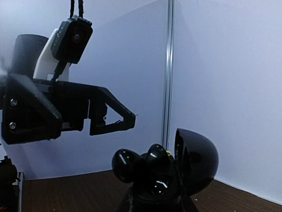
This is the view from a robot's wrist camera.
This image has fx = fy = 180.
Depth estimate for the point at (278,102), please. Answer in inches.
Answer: 18.4 in
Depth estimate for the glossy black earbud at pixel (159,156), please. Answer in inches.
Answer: 3.4 in
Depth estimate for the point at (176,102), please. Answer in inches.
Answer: 35.6 in
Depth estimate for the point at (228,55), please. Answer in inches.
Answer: 25.0 in
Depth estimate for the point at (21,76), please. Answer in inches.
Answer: 5.5 in
